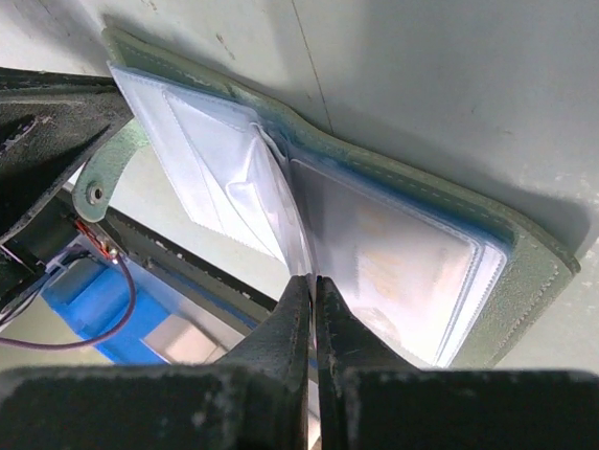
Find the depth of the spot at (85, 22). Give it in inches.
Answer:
6.3 inches.
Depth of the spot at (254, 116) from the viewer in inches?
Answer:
5.1 inches.
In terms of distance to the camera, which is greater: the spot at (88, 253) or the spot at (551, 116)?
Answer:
The spot at (88, 253).
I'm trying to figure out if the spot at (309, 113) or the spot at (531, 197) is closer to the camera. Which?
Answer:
The spot at (531, 197).
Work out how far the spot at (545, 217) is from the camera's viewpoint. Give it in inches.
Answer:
3.7 inches.
